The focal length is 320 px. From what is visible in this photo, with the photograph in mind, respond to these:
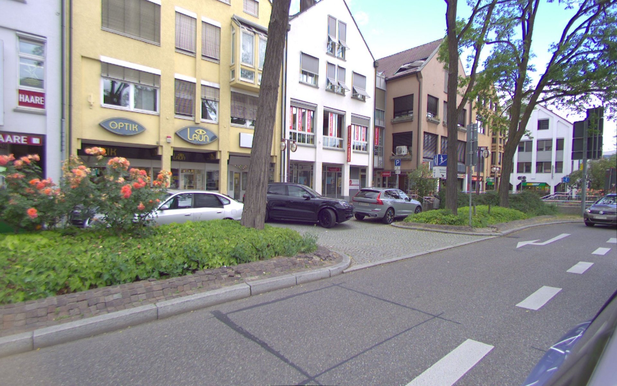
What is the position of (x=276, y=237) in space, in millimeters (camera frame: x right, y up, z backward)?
(-561, -944, -6480)

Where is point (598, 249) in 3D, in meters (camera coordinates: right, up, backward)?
(7.80, -1.53, -8.46)

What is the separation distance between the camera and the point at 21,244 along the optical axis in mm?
4362

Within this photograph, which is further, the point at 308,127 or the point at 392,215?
the point at 308,127

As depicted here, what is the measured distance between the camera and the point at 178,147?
17.6 metres

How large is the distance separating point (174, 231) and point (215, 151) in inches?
555

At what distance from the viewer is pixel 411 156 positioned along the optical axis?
28626 mm

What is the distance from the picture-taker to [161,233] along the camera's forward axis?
18.1 feet

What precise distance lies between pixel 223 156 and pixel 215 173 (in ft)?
9.21

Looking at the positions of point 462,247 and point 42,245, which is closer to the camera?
point 42,245

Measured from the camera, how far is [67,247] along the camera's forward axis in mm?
4518

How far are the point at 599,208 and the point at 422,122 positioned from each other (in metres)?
15.5

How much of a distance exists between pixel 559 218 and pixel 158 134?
69.0ft

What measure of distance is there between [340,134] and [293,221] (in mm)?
13810

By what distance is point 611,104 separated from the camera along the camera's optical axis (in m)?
16.7

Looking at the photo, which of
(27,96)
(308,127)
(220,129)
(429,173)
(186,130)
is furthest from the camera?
(429,173)

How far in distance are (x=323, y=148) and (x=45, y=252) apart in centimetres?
2043

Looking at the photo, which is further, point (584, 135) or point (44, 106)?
point (584, 135)

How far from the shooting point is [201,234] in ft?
18.8

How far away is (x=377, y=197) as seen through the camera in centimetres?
1475

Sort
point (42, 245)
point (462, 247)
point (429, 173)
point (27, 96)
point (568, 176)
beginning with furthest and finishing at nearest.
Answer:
point (568, 176) → point (429, 173) → point (27, 96) → point (462, 247) → point (42, 245)

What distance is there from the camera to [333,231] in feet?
38.0

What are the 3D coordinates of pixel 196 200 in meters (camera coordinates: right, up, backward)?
(-3.14, -0.30, -9.24)
